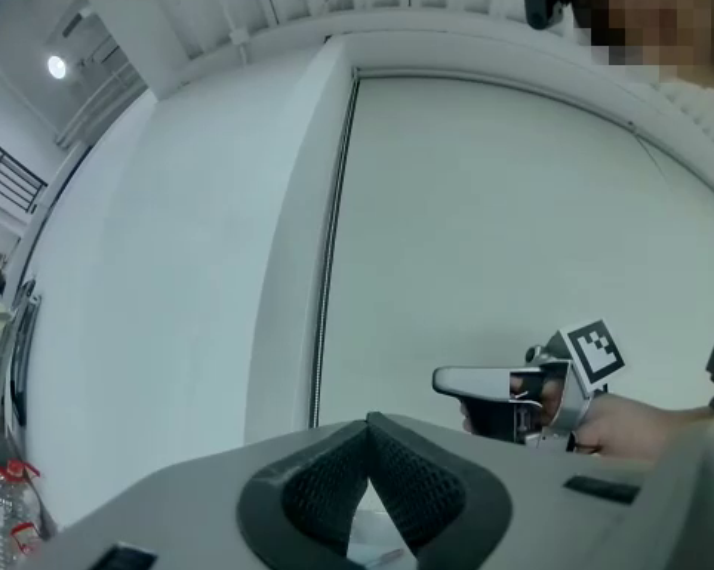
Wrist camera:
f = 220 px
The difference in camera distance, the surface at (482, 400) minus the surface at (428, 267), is -29.8 cm.
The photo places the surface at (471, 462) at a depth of 5.5 cm.
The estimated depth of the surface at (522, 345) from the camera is 37.8 cm.
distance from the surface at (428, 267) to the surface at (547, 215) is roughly 38.6 cm
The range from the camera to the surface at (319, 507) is 6.1 cm.
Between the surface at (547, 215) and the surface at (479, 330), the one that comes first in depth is the surface at (479, 330).
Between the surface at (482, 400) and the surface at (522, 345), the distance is 29.6 cm.
